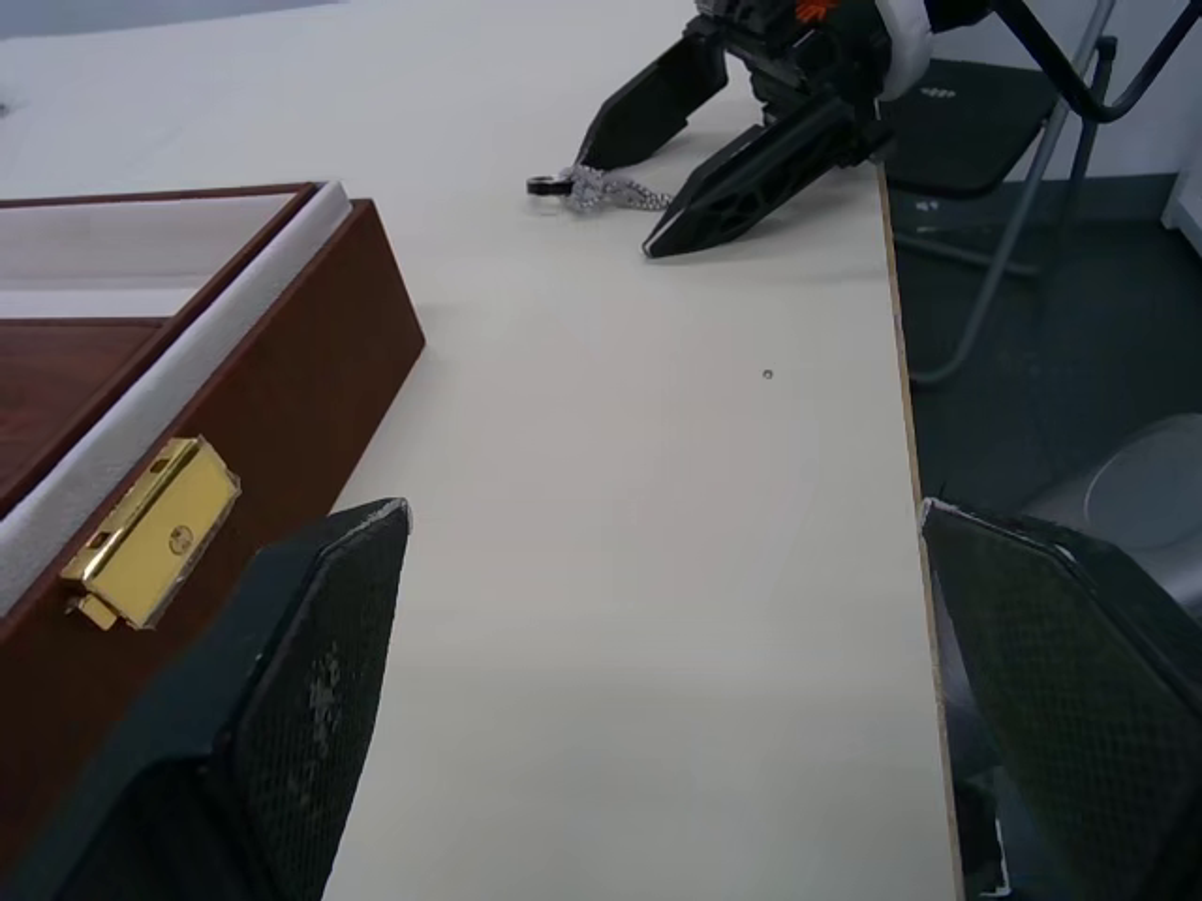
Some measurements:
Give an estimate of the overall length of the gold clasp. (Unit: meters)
0.037 m
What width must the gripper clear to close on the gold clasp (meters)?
0.018 m
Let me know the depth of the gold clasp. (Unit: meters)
0.132 m
